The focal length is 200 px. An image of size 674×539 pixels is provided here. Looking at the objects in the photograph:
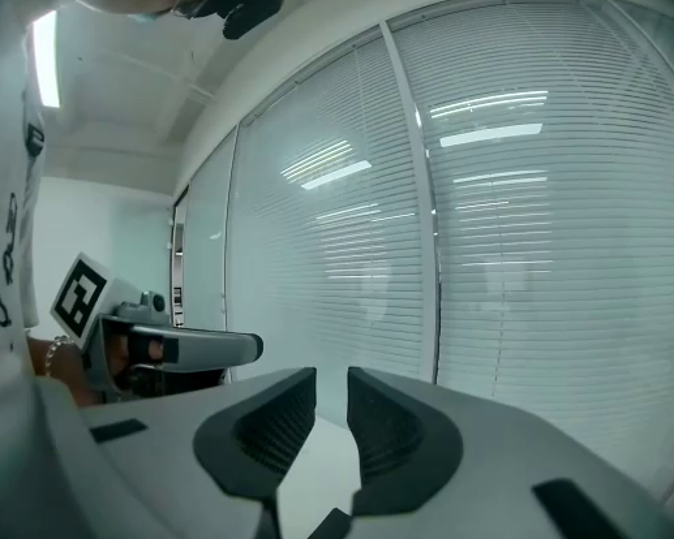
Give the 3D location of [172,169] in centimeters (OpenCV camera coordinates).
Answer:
(-238.6, -147.0, 221.4)

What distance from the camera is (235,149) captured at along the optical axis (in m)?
1.124

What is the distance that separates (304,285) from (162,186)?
3023mm

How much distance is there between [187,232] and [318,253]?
1.701 meters

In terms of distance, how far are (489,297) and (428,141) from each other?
1.460 ft

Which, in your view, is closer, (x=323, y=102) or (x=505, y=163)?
(x=505, y=163)

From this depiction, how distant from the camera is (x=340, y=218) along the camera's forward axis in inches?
24.61

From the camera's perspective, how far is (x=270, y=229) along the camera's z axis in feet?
2.722

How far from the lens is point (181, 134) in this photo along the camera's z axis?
84.84 inches

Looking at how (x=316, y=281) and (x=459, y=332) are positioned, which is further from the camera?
(x=316, y=281)

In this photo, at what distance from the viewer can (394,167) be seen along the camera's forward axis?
530mm

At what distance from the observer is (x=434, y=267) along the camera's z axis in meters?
0.437

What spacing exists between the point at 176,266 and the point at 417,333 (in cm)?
288.7

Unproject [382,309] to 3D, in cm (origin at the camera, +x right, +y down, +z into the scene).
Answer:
(12.7, 11.1, 53.3)

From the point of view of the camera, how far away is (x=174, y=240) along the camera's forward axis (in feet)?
7.375

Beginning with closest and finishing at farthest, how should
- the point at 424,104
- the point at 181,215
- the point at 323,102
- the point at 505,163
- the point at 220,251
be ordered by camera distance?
the point at 505,163, the point at 424,104, the point at 323,102, the point at 220,251, the point at 181,215

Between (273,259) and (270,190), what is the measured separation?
12.91 inches

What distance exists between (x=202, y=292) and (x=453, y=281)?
151.8cm

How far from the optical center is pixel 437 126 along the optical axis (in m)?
0.457

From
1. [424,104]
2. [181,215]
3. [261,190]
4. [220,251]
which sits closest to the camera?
[424,104]

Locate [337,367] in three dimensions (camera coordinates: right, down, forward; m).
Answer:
(0.000, 0.323, 0.603)

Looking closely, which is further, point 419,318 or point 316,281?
point 316,281

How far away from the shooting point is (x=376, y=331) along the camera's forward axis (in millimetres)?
539
